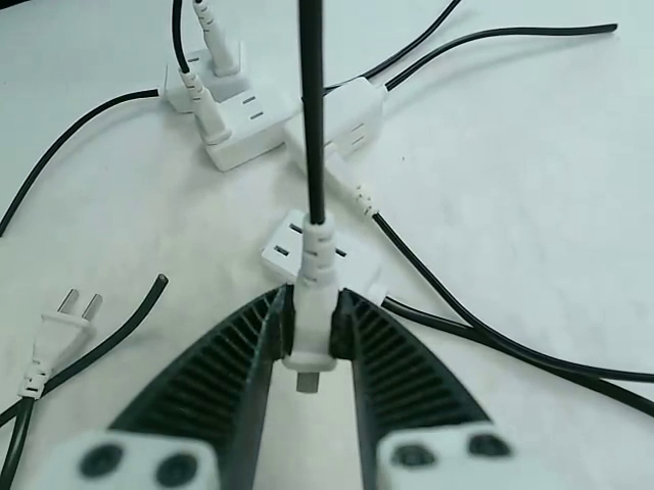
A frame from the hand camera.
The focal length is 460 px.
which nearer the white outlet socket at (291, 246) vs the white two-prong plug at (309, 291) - the white two-prong plug
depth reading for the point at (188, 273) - 224 mm
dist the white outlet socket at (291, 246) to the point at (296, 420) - 71 mm
